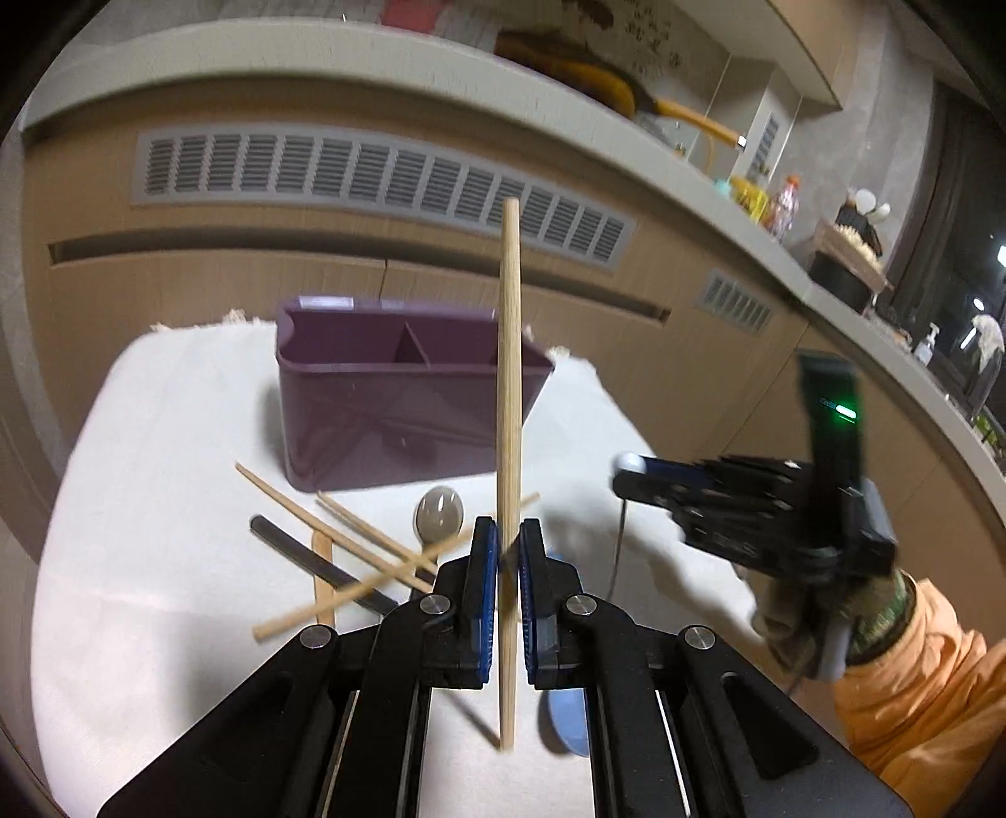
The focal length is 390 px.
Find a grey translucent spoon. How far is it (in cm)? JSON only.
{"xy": [439, 513], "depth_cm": 26.3}
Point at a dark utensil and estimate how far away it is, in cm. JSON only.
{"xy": [302, 554], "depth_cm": 20.1}
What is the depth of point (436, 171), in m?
0.320
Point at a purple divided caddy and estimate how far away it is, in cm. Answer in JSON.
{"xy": [376, 403], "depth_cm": 21.8}
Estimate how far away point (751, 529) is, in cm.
14.3
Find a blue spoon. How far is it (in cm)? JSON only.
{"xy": [566, 723], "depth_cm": 16.9}
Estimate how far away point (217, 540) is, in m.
0.186
